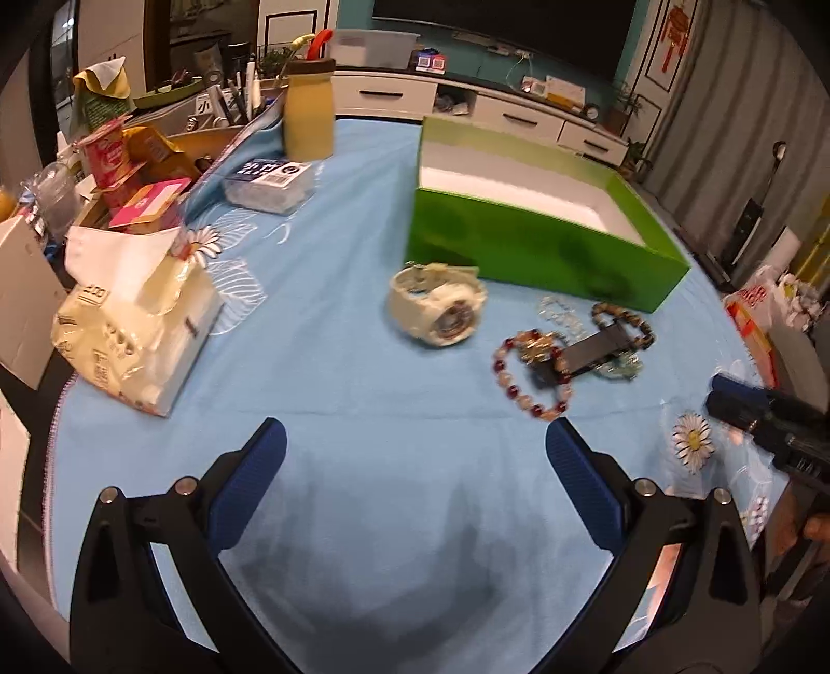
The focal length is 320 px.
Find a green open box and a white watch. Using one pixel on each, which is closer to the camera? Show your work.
Green open box: pixel (535, 249), depth ~ 23.3 cm
White watch: pixel (439, 306), depth ~ 18.8 cm
Comparison: 18.8 < 23.3
Closer to the camera: white watch
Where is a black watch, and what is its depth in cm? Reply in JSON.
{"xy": [592, 353], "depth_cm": 20.5}
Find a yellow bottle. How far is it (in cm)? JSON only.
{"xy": [309, 112], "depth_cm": 31.1}
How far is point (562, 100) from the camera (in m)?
1.604
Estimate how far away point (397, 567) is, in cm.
12.8
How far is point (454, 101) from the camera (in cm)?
155.2
